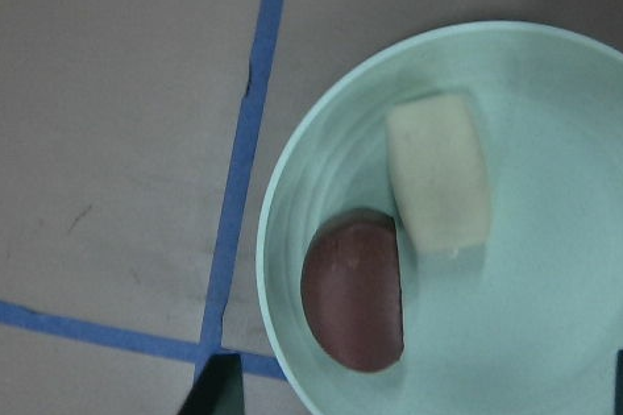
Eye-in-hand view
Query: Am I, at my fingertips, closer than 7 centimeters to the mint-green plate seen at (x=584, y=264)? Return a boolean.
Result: False
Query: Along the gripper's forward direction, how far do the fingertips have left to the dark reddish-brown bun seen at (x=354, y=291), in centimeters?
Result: Approx. 7.5 centimeters
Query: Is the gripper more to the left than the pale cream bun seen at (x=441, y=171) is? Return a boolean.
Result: True
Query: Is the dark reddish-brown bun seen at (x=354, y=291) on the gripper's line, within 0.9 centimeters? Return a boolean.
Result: False
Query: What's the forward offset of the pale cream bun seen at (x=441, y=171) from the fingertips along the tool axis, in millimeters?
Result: Approx. 104 millimeters
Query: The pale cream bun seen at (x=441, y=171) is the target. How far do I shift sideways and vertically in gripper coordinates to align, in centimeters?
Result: 1.5 centimeters right and 3.6 centimeters up
